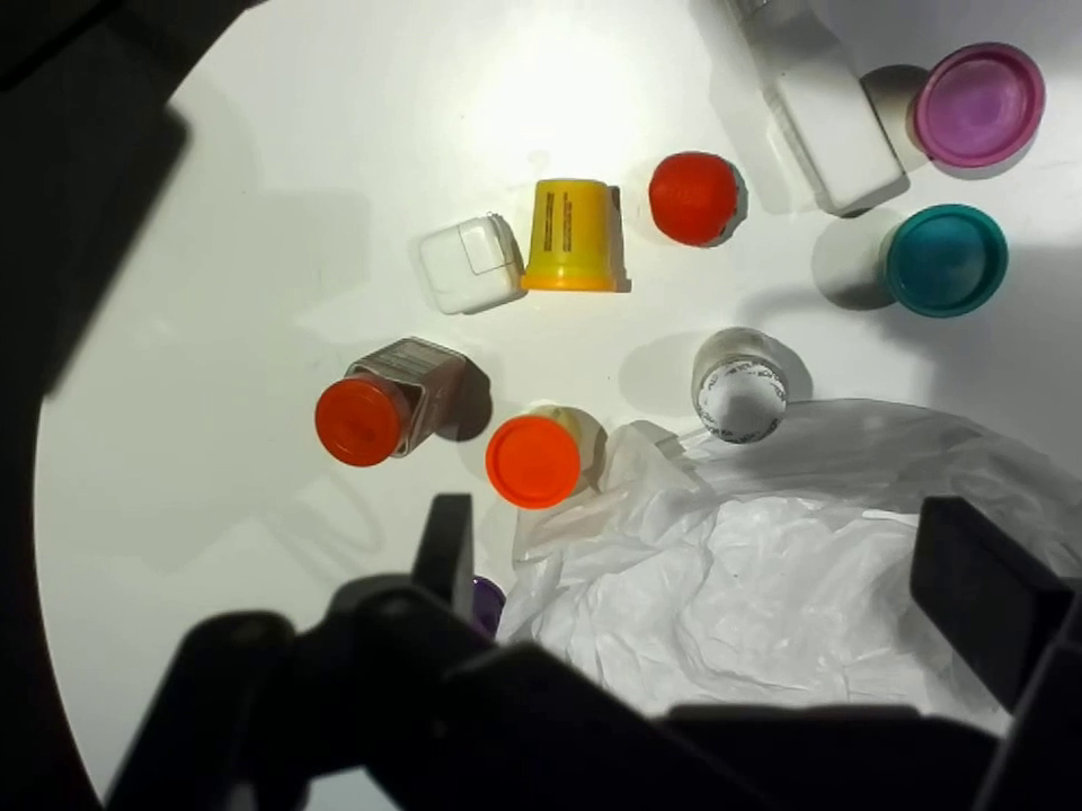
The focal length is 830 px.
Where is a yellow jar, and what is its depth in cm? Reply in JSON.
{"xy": [573, 233], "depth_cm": 41.7}
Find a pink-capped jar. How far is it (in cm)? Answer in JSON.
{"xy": [979, 103], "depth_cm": 35.8}
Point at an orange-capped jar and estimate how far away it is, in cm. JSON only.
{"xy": [533, 461], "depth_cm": 44.3}
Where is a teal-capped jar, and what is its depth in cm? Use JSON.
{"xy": [948, 261], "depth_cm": 37.6}
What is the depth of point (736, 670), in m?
0.495
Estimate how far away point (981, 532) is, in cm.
13.9
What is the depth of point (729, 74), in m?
0.422
